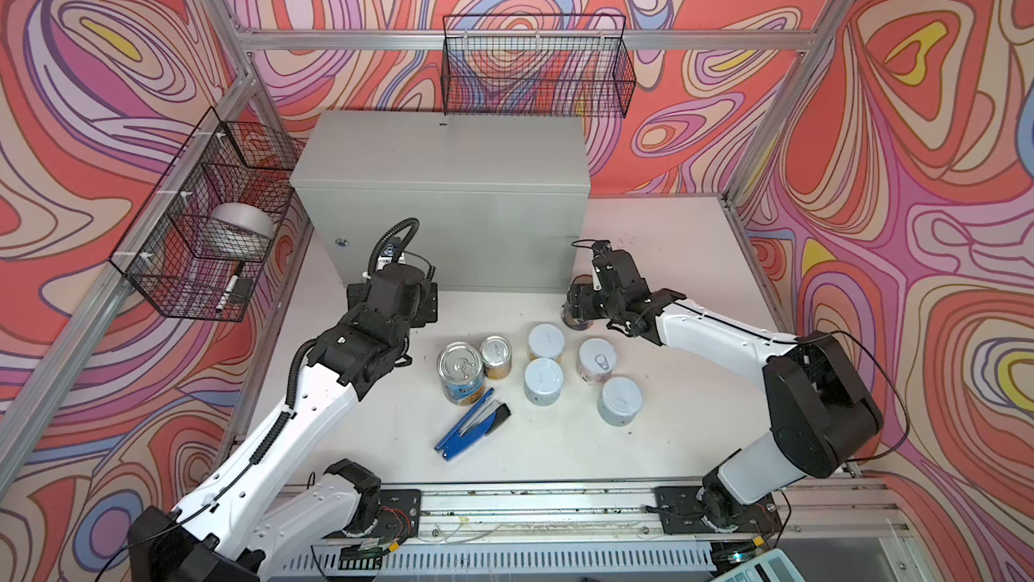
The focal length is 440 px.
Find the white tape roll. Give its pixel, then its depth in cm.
(231, 228), 70.3 cm
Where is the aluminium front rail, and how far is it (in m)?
(474, 533), 0.734 m
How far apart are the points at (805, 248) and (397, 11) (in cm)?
102.8
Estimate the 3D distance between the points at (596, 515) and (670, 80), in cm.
92.2
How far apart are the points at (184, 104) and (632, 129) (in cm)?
96.9
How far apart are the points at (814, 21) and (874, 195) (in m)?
0.394
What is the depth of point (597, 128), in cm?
113.1
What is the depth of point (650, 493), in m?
0.780
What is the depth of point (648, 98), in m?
1.069
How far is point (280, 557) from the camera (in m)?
0.499
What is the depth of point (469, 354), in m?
0.825
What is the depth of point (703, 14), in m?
0.928
